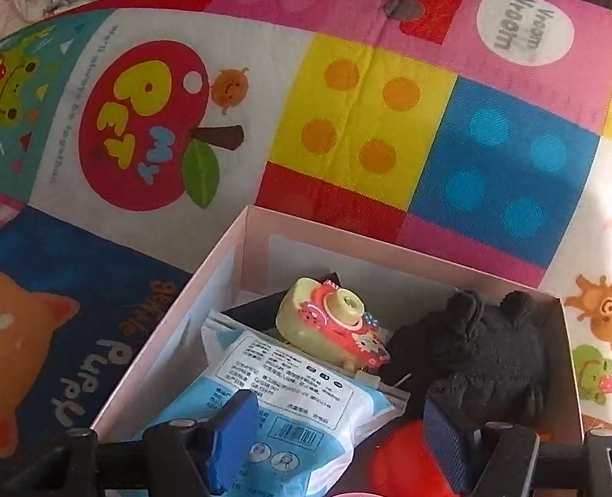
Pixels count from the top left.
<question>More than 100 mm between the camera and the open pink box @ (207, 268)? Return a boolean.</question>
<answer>true</answer>
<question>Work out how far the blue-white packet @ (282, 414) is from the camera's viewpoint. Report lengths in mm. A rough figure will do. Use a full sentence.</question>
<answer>From the viewpoint of this photo, the blue-white packet @ (282, 414) is 160 mm away.</answer>
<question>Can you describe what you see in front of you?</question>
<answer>An open pale pink box holding a blue and white packet, a yellow and pink toy camera, a fuzzy black item and a red object sits against a colourful printed fabric.</answer>
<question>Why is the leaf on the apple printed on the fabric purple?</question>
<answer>The leaf on the printed apple is green, not purple.</answer>
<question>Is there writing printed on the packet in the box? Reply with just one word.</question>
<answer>Yes</answer>
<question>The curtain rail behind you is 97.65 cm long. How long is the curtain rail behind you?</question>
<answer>The curtain rail is 97.65 cm long.</answer>
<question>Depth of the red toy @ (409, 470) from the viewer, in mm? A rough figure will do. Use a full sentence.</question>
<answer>The distance between the lens and the red toy @ (409, 470) is 177 mm.</answer>
